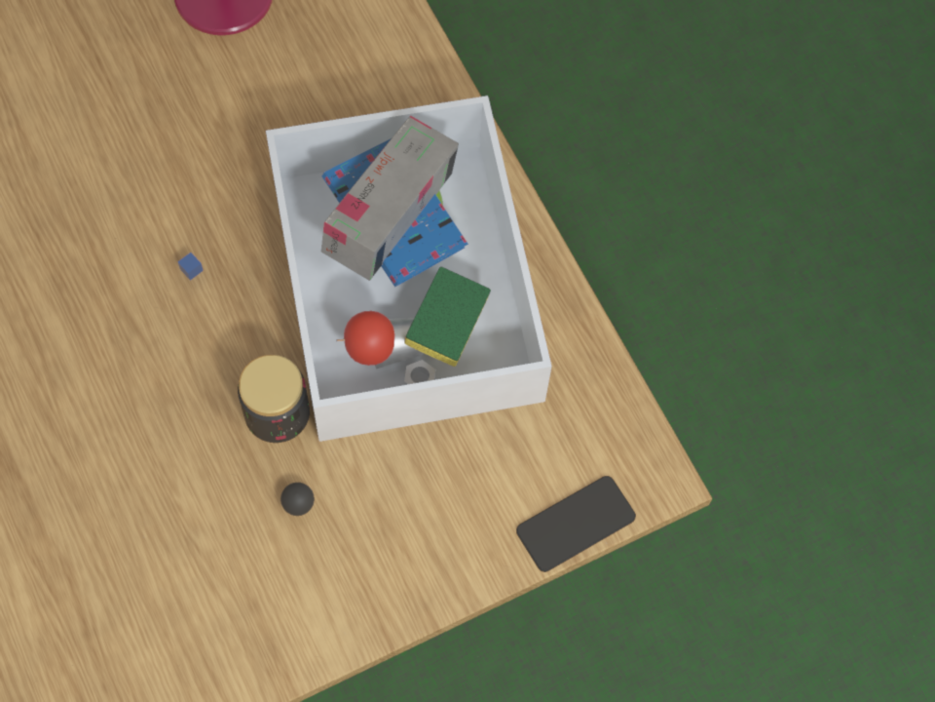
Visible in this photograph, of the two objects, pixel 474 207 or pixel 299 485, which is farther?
pixel 474 207

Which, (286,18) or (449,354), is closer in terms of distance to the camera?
(449,354)

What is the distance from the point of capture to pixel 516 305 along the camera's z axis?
2.191m

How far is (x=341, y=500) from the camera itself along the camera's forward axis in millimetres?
2084

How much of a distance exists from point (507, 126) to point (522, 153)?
0.230 ft

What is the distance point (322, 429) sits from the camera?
2078mm

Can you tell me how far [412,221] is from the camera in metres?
2.126

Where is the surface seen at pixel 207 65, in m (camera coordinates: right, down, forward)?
(-0.372, -0.408, 2.335)

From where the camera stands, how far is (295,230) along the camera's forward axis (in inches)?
87.83

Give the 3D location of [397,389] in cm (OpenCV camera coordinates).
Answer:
(-8.6, 4.8, 201.7)

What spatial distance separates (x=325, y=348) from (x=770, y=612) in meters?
1.178

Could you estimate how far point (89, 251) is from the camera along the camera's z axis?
7.264 ft

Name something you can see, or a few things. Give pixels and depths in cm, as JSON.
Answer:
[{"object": "phone", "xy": [576, 524], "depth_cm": 207.1}, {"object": "jar", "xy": [274, 399], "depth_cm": 202.2}]

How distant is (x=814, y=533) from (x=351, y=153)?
49.94 inches

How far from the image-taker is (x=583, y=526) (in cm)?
207.0

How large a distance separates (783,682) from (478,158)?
1.190 metres

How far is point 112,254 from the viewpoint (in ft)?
7.259

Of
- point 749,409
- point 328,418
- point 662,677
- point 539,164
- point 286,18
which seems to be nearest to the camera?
point 328,418
